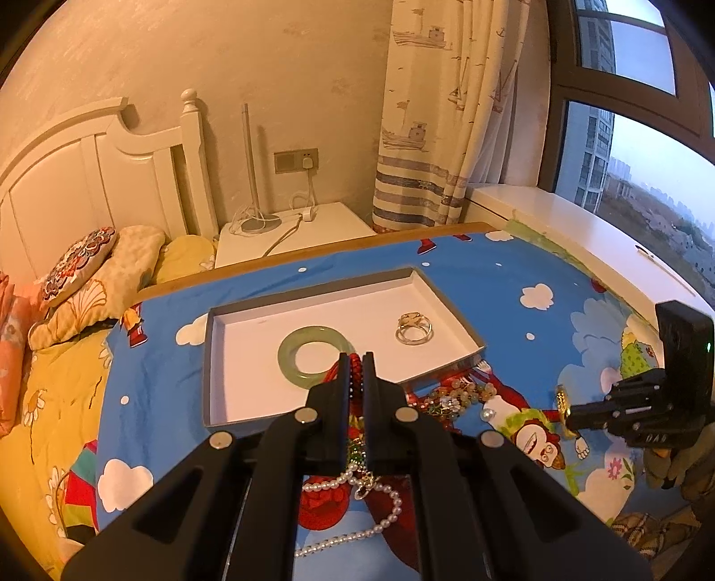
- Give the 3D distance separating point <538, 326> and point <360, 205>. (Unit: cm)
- Around 99.2 cm.
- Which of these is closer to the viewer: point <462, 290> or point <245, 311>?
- Point <245, 311>.
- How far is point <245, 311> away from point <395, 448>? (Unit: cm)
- Around 30.9 cm.
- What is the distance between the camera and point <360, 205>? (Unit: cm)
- Around 118.7 cm.
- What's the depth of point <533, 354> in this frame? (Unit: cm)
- Around 29.4 cm.
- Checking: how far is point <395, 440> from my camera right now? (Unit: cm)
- Around 7.2 cm.
